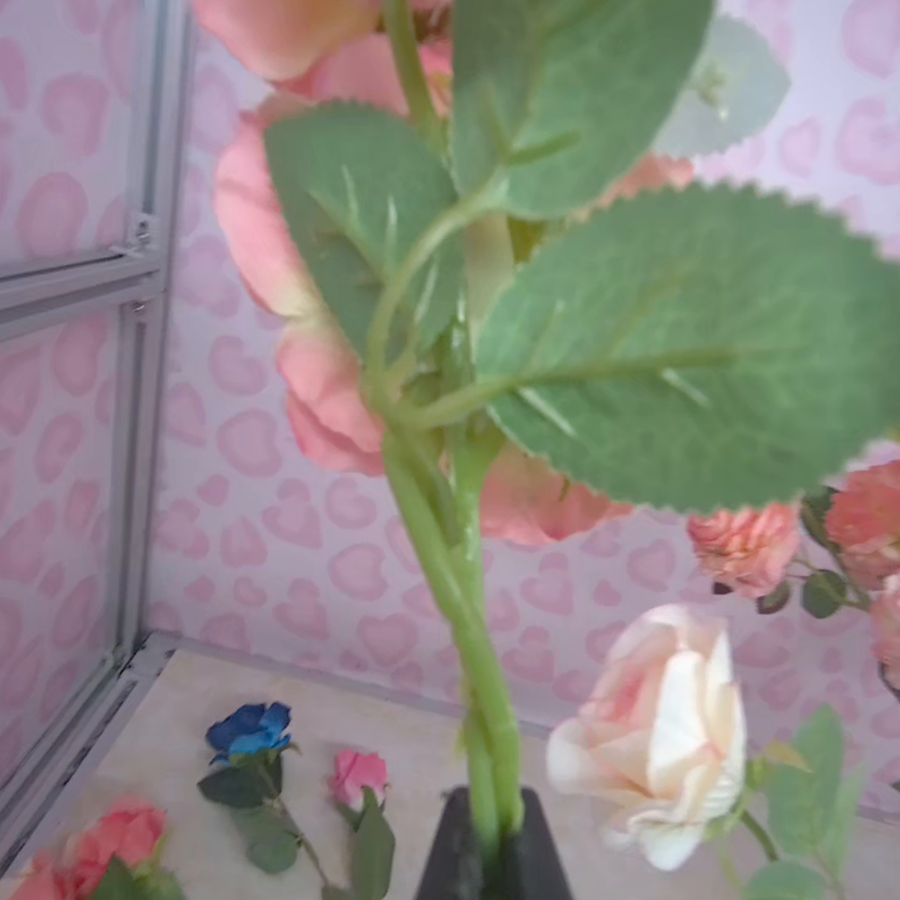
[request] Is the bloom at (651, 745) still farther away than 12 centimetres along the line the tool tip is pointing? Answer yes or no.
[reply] No.
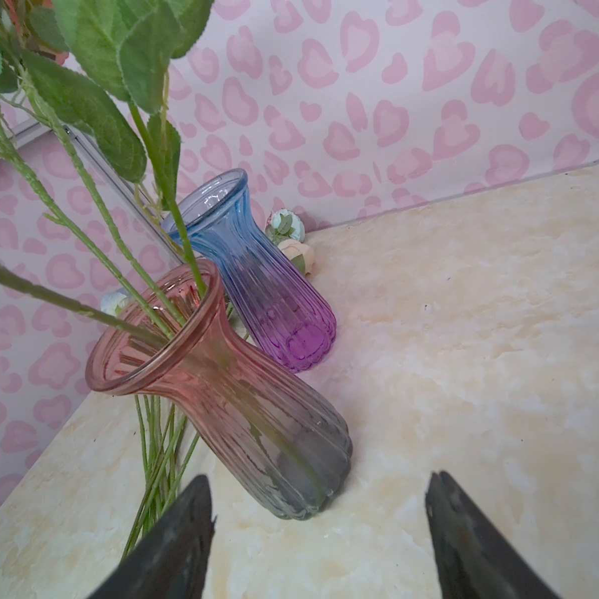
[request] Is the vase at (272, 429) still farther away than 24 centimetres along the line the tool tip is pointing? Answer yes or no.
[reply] No.
